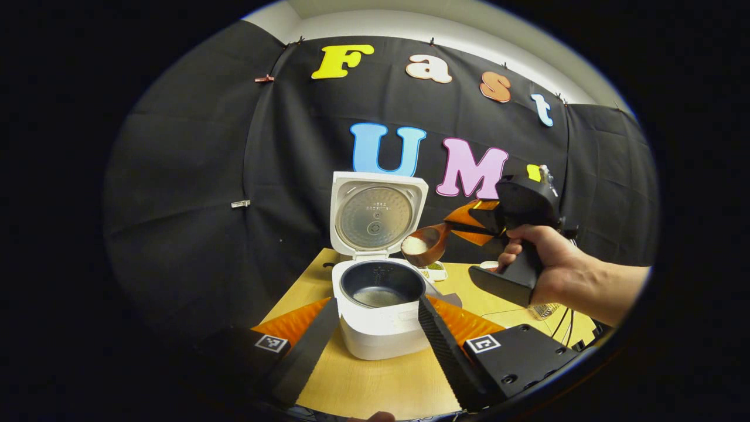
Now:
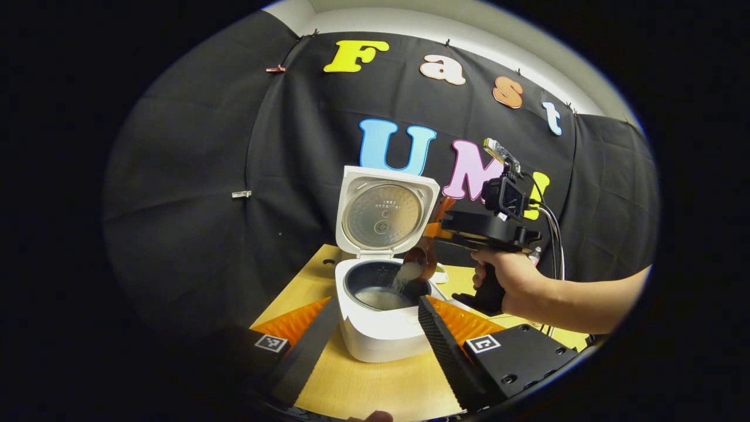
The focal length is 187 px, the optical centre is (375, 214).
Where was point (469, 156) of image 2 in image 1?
[461, 153]
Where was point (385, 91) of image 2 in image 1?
[373, 94]
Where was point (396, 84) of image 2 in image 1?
[383, 86]
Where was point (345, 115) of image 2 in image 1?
[335, 120]
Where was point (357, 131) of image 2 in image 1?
[348, 136]
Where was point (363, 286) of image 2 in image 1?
[361, 287]
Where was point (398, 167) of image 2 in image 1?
[391, 168]
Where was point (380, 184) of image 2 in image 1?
[369, 187]
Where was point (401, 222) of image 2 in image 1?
[393, 222]
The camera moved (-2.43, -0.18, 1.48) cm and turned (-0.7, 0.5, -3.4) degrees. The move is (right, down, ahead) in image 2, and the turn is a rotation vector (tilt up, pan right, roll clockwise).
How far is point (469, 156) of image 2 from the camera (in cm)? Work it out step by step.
Match in image 1: (461, 153)
Lens distortion: too large to triangulate
Depth by eye ≈ 73.9 cm
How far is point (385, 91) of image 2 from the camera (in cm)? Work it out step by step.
Match in image 1: (373, 94)
Lens distortion: too large to triangulate
Depth by eye ≈ 66.1 cm
